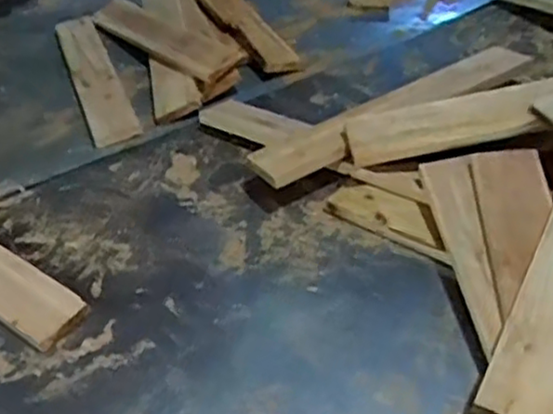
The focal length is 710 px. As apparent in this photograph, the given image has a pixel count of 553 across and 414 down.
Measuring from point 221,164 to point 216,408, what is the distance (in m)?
0.466

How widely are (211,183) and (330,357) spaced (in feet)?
1.312

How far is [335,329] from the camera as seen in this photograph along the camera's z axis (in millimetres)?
870

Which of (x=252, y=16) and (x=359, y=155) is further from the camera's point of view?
(x=252, y=16)

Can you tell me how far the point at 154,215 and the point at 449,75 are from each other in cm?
53.3

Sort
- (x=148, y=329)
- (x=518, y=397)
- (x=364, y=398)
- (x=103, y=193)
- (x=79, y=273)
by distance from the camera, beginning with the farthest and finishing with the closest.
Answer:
(x=103, y=193)
(x=79, y=273)
(x=148, y=329)
(x=364, y=398)
(x=518, y=397)

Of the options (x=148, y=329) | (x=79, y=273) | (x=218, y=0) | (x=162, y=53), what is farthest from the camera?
(x=218, y=0)

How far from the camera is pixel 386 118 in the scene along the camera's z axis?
1069 millimetres

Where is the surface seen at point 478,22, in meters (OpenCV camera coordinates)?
(0.391, -0.358, 1.379)

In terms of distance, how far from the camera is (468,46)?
1.297m

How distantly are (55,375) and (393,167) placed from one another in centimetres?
54.2

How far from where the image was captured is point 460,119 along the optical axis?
1037 mm

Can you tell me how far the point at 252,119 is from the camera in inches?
47.45

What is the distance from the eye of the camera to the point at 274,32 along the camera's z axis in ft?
4.850

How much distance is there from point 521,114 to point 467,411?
17.27 inches

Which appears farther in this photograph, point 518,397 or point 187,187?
point 187,187

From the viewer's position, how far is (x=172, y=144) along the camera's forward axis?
119.7 centimetres

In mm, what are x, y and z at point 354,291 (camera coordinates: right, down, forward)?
(100, 109, 915)

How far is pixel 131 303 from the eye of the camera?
93.5 centimetres

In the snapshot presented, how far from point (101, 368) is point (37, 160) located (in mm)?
495

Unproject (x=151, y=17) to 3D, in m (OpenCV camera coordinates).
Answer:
(-0.268, -0.409, 1.491)

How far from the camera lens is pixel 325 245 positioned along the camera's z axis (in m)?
0.976

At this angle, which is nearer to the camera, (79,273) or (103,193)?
(79,273)
